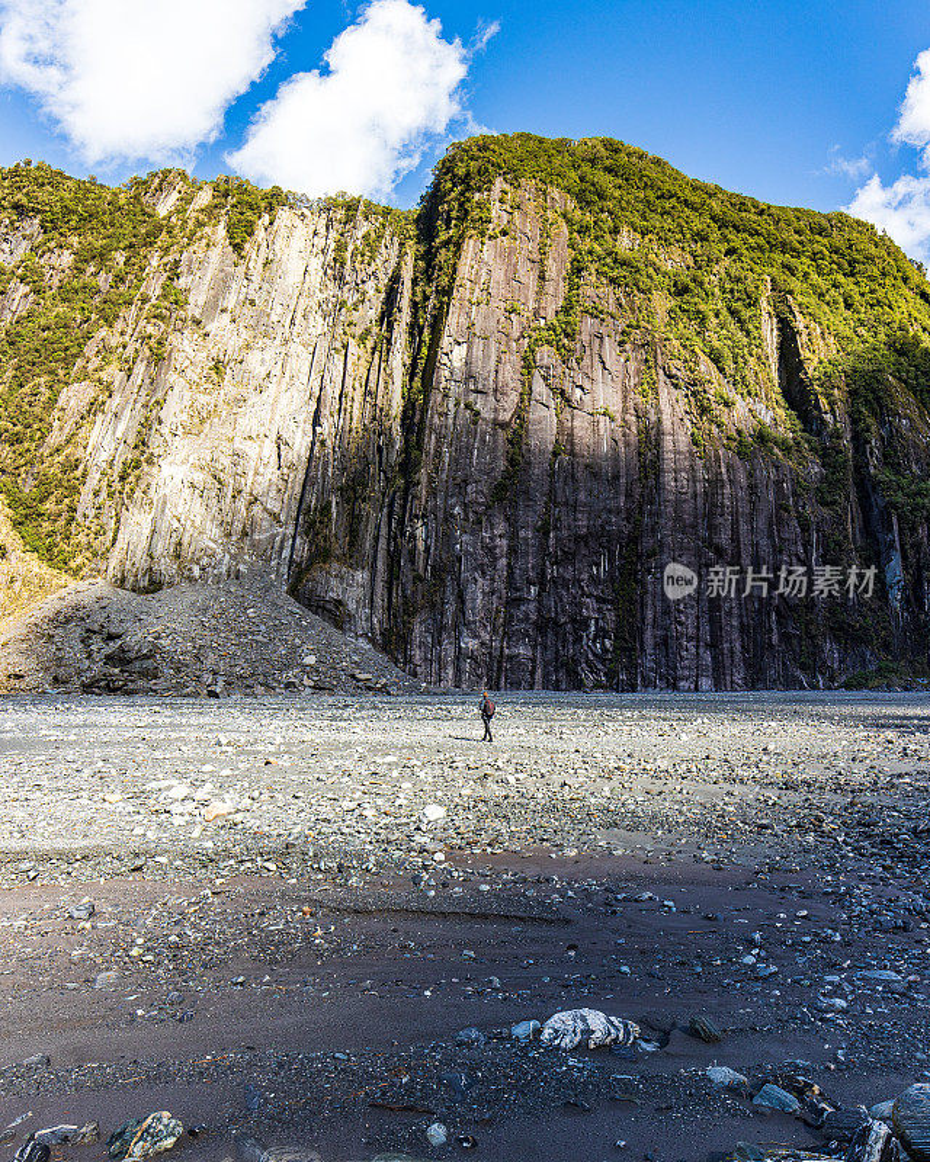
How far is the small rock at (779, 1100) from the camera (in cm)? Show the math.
Endpoints: (752, 1098), (800, 1109)
Actual span ≈ 23.3 cm
Apparent span = √((800 - 752)² + (1109 - 1098)²) = 49 px
Focal length ≈ 650 px
Depth = focal length · actual span / apparent span = 650 · 23.3 / 49 = 309.1 cm
